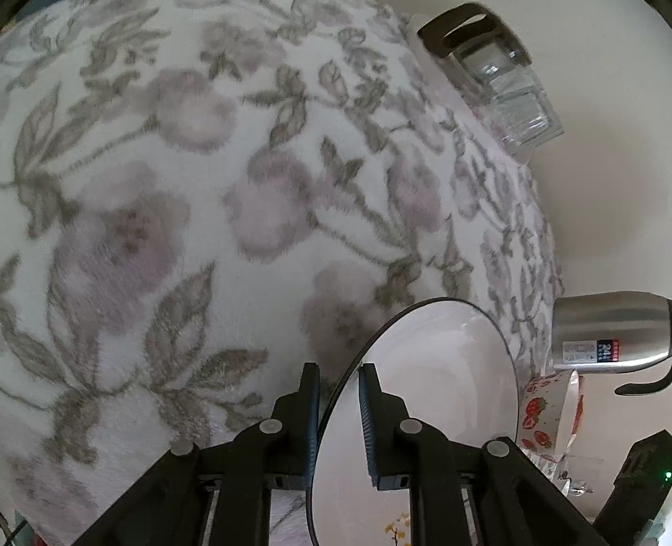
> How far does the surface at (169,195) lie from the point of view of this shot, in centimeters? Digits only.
11.1
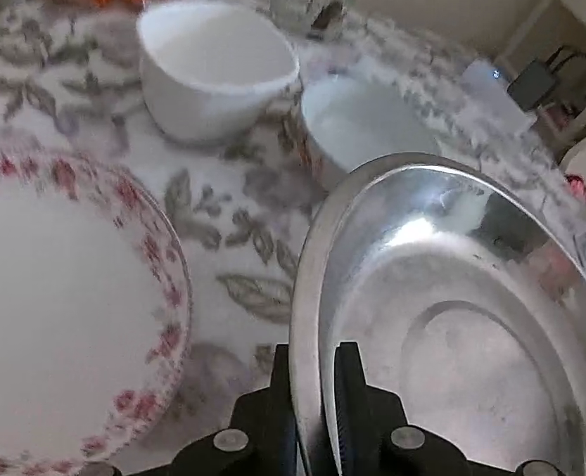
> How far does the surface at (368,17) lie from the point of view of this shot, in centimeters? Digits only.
52.3
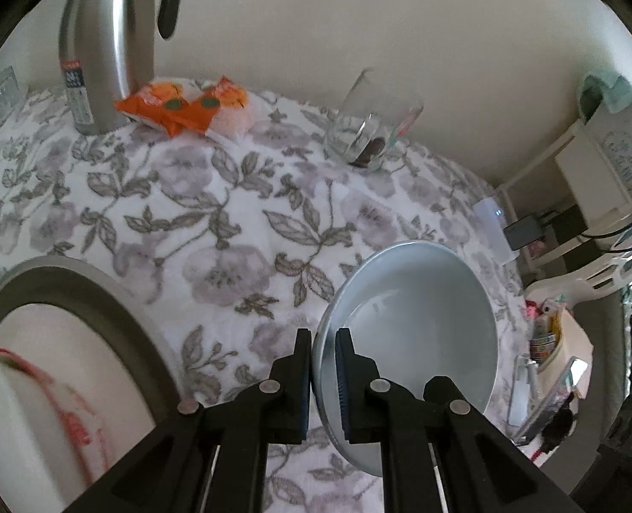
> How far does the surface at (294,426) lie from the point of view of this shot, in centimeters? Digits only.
6.2
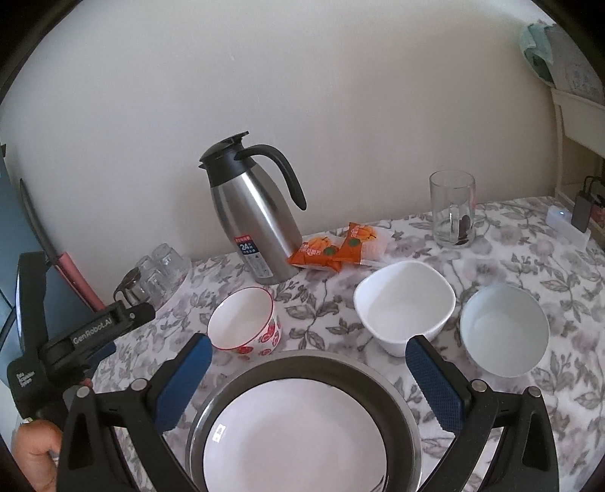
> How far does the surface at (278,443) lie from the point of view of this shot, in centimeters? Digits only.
18.5
